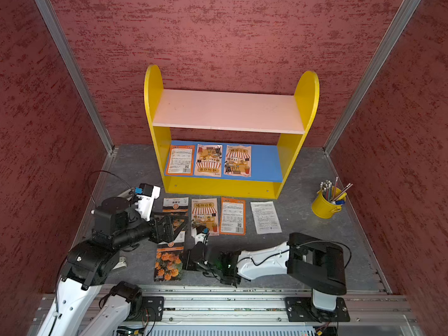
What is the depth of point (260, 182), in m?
1.06
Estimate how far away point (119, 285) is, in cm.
67.8
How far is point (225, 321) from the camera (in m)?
0.75
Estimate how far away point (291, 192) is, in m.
1.06
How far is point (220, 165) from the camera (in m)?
0.97
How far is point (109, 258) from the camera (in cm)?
45.7
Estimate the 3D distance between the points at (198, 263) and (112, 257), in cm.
26.5
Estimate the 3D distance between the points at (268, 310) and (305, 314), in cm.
11.9
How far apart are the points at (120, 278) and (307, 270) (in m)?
0.66
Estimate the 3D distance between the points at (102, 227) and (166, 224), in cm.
15.3
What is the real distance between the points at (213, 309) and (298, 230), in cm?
45.2
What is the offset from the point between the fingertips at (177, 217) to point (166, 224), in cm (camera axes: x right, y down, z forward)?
-1.5, -0.1, -8.2
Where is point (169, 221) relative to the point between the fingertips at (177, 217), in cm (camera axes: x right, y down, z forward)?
-0.5, -1.1, -10.0
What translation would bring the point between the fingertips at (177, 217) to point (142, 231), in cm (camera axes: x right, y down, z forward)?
-7.0, 1.2, -10.4
